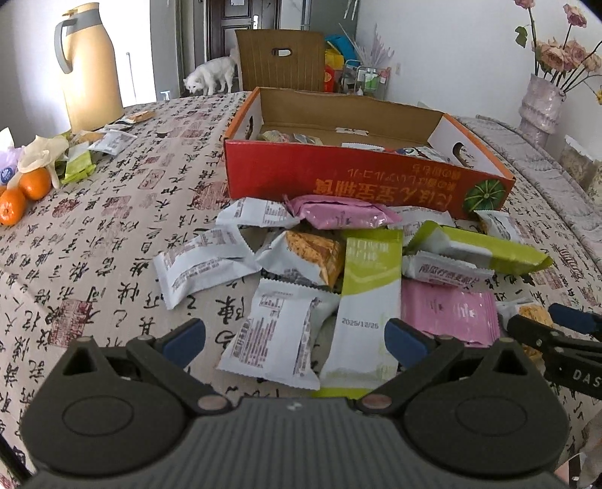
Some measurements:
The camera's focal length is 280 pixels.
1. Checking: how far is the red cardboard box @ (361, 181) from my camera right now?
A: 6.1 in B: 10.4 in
B
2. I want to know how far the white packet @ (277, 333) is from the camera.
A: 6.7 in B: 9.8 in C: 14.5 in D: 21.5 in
A
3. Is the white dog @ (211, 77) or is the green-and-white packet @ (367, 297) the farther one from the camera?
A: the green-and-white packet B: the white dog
B
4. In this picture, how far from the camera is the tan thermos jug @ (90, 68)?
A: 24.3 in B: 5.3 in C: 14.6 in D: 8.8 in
C
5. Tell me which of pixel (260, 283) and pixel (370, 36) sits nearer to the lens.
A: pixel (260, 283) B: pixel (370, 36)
A
